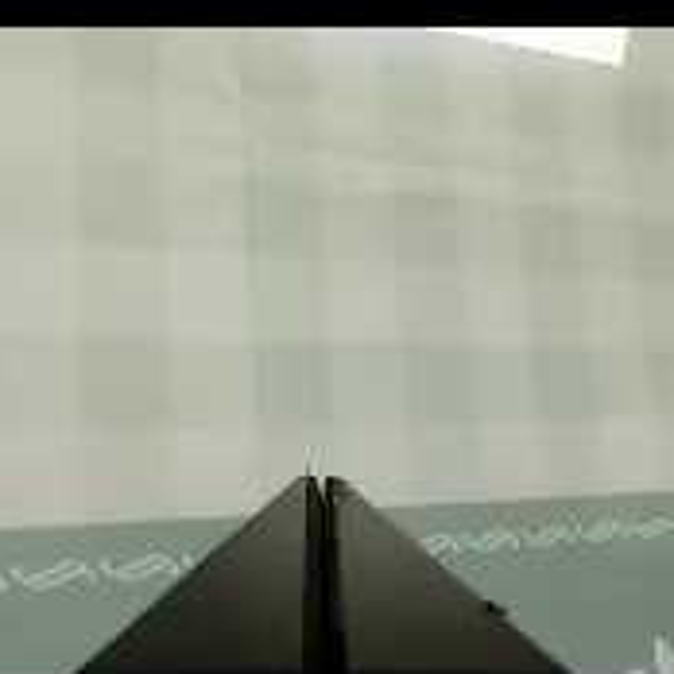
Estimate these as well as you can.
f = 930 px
[request] Distance of pixel (257, 462) from the lens?
(A) 0.204 meters
(B) 0.101 meters
(C) 0.415 meters
[reply] (C) 0.415 meters
[request] Taking depth into account, what's the distance between pixel (36, 102) and pixel (644, 621)?
(A) 0.391 meters
(B) 0.111 meters
(C) 0.733 meters
(D) 0.209 meters
[reply] (A) 0.391 meters
[request] I want the one farther from the camera, pixel (656, 52) or pixel (644, 621).
(A) pixel (644, 621)
(B) pixel (656, 52)
[reply] (B) pixel (656, 52)
[request] Find the depth of pixel (36, 102).
(A) 0.405 meters
(B) 0.234 meters
[reply] (A) 0.405 meters
[request] Estimate the distance from the camera to pixel (617, 385).
(A) 0.911 meters
(B) 0.507 meters
[reply] (B) 0.507 meters
[request] Distance of pixel (145, 579) from the lens?
(A) 0.250 meters
(B) 0.384 meters
[reply] (B) 0.384 meters
